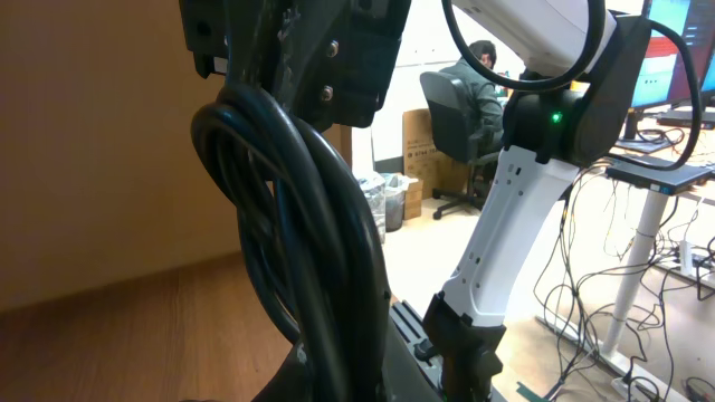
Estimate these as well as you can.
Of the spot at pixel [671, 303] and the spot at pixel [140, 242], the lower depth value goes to the spot at pixel [140, 242].
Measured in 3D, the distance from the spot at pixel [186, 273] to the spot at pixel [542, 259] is 186.9 cm.
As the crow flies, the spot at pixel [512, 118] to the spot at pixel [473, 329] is 23.8 cm.
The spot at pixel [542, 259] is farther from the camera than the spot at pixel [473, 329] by 160.4 cm.
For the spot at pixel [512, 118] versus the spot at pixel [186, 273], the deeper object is the spot at pixel [186, 273].
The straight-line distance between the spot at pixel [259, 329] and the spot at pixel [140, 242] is 35.8 cm.
